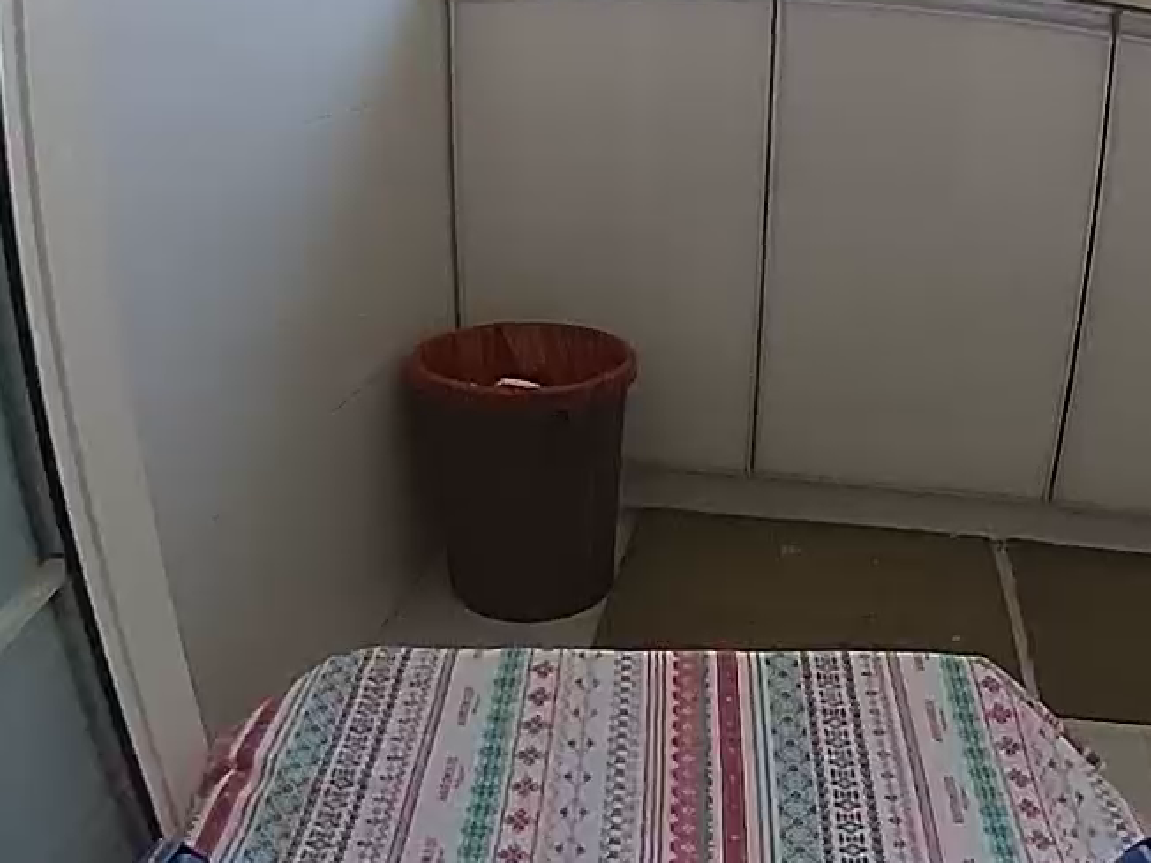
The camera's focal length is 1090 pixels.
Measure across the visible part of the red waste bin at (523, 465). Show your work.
True size: about 37.8 cm
Edges: (518, 322), (518, 622)
Apparent size = 622 - 322 = 300 px
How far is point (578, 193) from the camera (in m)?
1.320
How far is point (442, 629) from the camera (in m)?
1.292
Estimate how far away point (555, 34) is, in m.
1.221
